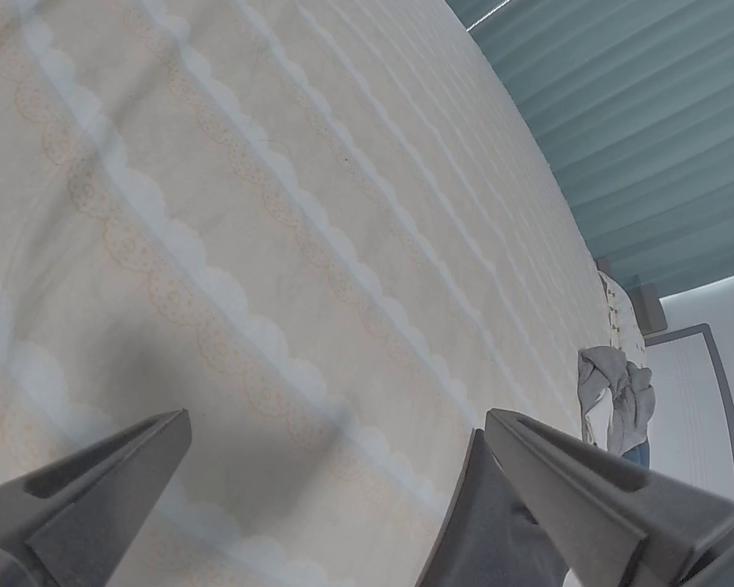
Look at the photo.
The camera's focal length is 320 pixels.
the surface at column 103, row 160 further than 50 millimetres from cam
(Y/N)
Y

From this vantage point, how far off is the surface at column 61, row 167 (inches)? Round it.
approx. 4 inches

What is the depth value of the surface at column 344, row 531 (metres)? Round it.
approx. 0.15 metres

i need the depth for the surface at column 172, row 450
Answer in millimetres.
approx. 78 millimetres

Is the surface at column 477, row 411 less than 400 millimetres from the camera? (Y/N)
Y

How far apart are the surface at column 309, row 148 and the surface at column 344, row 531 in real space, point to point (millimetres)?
approx. 225 millimetres

